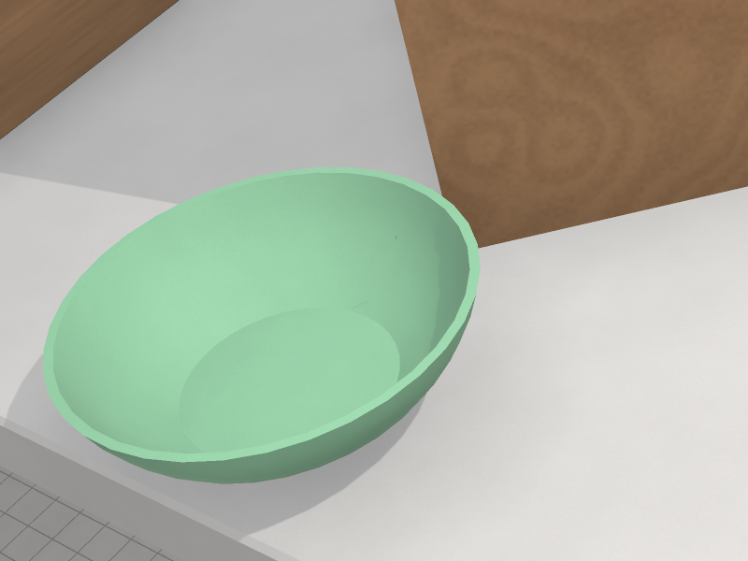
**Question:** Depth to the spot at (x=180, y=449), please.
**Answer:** 41.8 cm.

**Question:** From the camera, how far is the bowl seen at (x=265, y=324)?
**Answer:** 46.1 cm.

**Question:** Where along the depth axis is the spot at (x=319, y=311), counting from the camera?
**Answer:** 45.9 cm.

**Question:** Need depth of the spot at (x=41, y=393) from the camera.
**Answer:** 46.6 cm.

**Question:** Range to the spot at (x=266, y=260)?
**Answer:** 46.8 cm.

